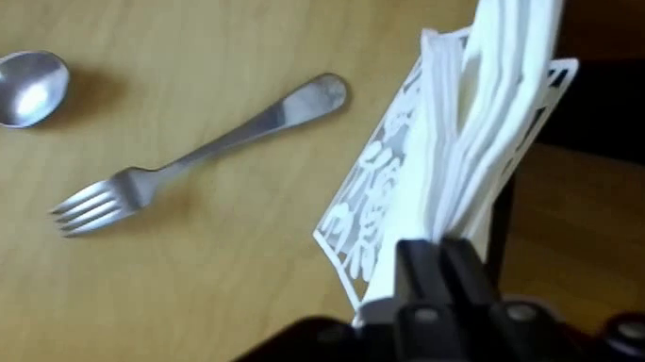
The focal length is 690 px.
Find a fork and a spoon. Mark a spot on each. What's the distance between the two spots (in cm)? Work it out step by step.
Fork: at (109, 199), depth ≈ 43.7 cm
Spoon: at (22, 86), depth ≈ 42.1 cm
Difference in the image plane ≈ 8.4 cm
Depth difference = 43.7 - 42.1 = 1.6 cm
Straight-line distance = sqrt(difference in the image plane^2 + depth difference^2) = sqrt(8.4^2 + 1.6^2) = 8.6 cm
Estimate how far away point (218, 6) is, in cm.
43.8
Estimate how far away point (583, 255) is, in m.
1.34
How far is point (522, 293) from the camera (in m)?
1.33
